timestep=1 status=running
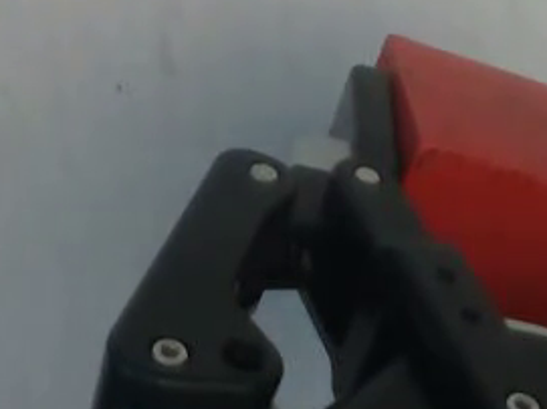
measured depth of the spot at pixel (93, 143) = 392 millimetres
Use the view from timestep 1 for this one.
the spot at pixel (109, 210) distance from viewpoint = 405 millimetres
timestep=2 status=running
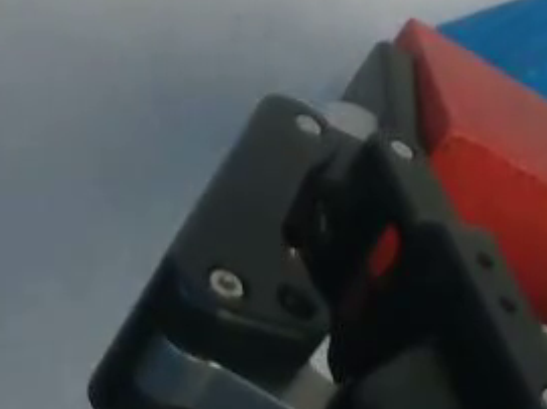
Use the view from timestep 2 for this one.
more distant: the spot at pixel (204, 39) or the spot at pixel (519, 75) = the spot at pixel (204, 39)
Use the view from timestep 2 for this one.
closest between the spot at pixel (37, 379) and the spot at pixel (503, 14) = the spot at pixel (503, 14)
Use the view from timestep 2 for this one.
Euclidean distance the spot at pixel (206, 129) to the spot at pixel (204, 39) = 27 millimetres
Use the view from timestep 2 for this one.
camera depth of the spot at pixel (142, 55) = 351 millimetres
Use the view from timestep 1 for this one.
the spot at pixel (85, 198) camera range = 402 millimetres
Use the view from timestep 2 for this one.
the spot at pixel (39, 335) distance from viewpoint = 389 millimetres
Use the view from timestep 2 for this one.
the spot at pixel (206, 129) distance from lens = 361 millimetres
